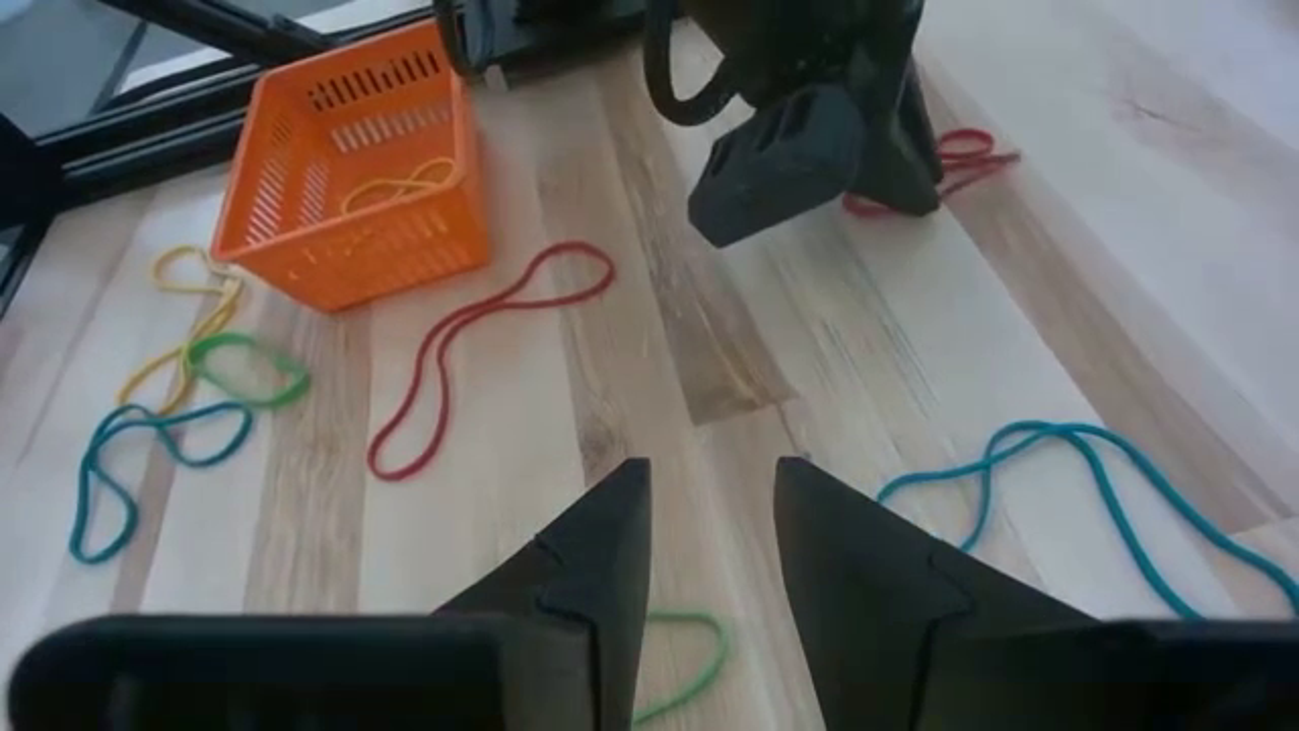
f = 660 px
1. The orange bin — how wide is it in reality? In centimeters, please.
around 11.5 centimeters
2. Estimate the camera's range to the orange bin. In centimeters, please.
around 37.9 centimeters
